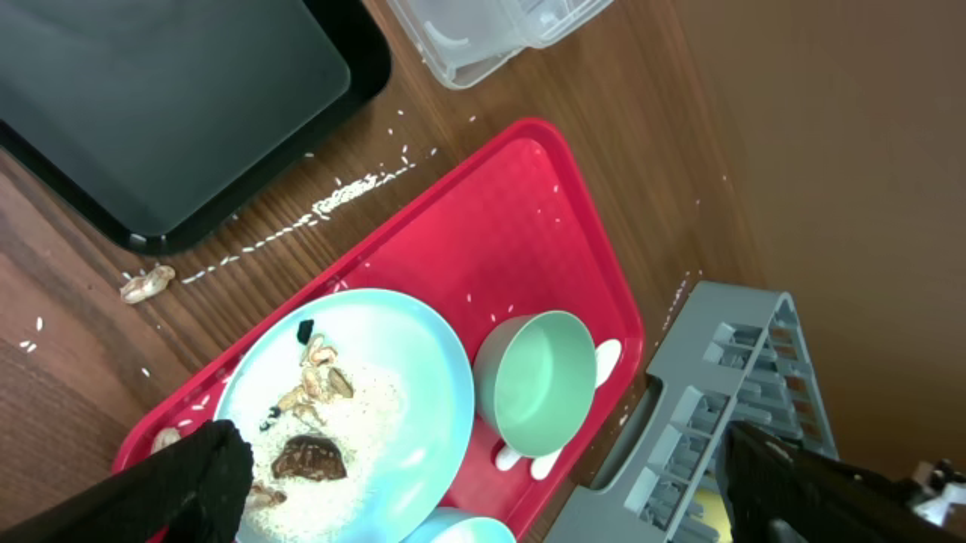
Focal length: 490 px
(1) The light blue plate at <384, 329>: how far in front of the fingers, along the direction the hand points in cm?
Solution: roughly 21.7 cm
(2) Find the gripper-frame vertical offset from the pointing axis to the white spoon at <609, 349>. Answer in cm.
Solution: 21.7 cm down
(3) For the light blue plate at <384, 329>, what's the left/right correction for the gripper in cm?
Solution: 6.8 cm left
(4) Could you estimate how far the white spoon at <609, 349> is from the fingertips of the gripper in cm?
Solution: roughly 42.5 cm
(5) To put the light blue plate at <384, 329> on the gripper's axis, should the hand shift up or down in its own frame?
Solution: down
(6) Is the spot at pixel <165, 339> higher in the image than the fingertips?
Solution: yes
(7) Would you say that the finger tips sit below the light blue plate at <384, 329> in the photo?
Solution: yes
